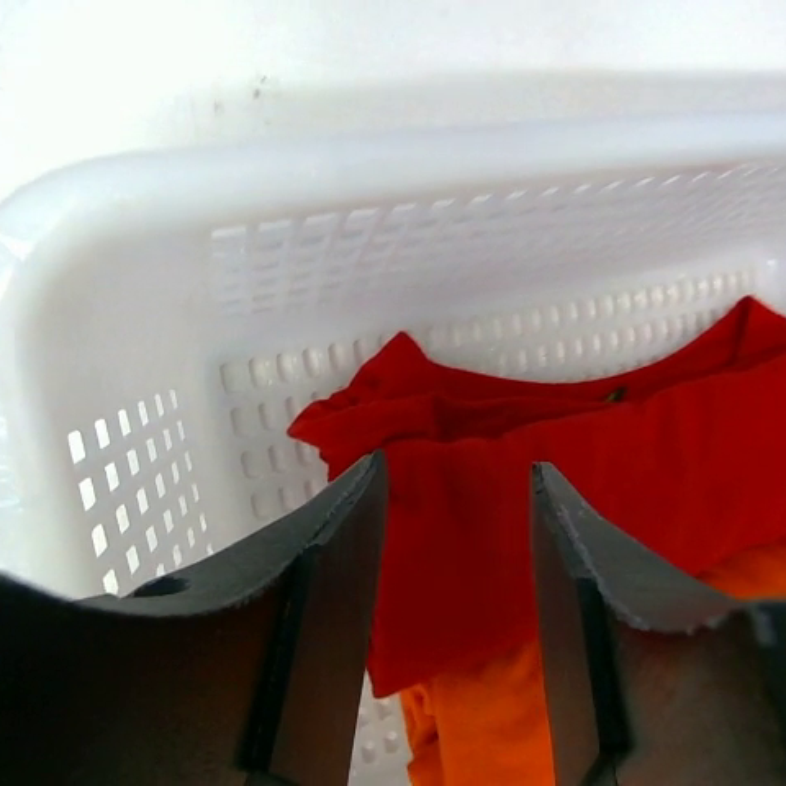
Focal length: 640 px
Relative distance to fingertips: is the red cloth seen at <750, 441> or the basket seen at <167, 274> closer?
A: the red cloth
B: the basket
B
